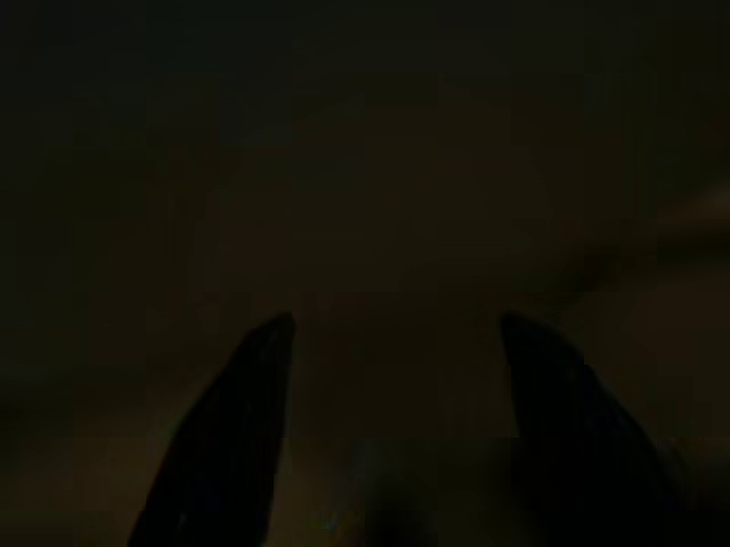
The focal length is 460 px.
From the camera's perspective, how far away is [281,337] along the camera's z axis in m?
0.09

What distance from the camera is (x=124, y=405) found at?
82.0 cm

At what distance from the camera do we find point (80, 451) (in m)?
0.86

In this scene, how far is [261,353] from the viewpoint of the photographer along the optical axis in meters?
0.08

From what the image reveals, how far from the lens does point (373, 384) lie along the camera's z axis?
0.89 metres

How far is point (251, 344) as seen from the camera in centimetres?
8.2

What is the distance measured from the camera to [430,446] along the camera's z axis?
888 mm

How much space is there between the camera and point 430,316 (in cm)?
79.1

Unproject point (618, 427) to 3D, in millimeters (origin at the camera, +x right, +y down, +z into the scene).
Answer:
(41, 25, 74)

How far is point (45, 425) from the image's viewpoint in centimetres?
83.6
